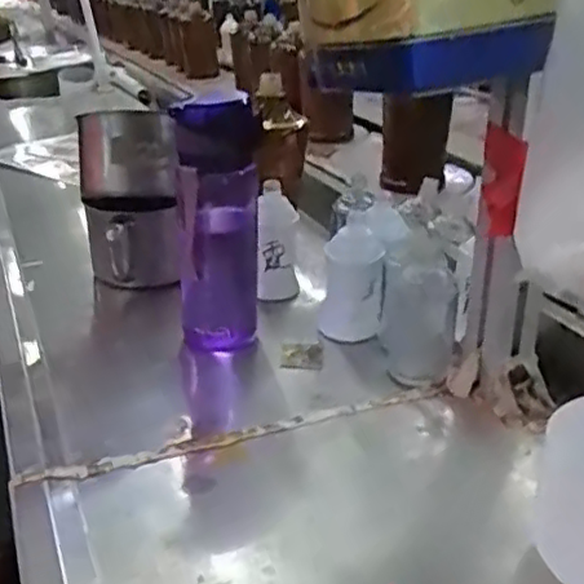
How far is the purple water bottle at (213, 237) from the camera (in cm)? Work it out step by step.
Endpoints: (212, 94), (228, 351)
True size ≈ 23.0 cm
Size in the image = √((228 − 212)² + (351 − 94)²) = 257 px
Focal length ≈ 730 px
Distance from the camera = focal length × true size / size in the image = 730 × 23.0 / 257 = 65.3 cm
